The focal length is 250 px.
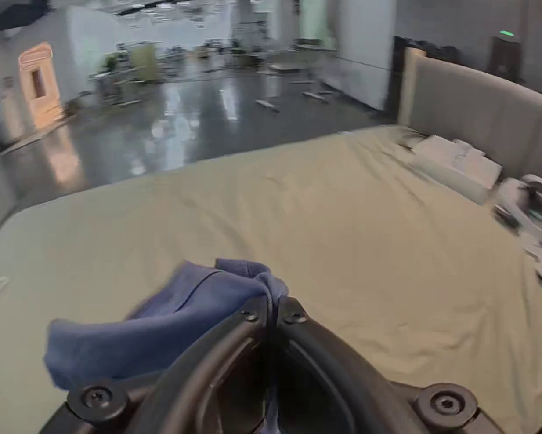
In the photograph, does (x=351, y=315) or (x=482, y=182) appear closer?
(x=351, y=315)

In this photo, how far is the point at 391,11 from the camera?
68.61 inches

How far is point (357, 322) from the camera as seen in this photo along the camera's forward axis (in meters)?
0.38

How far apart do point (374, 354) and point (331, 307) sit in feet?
0.37

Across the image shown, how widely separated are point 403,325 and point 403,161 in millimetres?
610

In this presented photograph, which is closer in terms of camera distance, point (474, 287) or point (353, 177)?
point (474, 287)

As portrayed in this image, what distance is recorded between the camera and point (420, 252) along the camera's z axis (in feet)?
1.56

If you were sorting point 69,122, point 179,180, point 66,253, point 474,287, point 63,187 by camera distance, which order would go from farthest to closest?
point 69,122 > point 63,187 > point 179,180 > point 66,253 > point 474,287

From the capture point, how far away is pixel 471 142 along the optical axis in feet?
2.30

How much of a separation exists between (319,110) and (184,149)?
166.8 cm

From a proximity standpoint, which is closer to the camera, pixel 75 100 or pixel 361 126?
pixel 361 126

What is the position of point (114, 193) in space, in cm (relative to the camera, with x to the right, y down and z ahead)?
(-54.8, -7.1, 76.6)

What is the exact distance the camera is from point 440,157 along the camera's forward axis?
66.7 centimetres

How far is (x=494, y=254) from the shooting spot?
428 mm

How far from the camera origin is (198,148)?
2203mm

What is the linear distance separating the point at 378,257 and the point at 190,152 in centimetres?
203.1

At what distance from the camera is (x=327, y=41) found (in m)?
2.94

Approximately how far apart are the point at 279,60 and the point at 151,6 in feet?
16.69

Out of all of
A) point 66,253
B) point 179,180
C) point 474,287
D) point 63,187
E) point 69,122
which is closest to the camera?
point 474,287

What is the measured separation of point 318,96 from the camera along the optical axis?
10.590ft

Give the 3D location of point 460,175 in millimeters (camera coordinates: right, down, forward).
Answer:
(560, -110, 589)

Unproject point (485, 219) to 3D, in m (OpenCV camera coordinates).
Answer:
(0.582, 0.022, 0.517)

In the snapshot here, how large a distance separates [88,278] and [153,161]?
6.144 feet
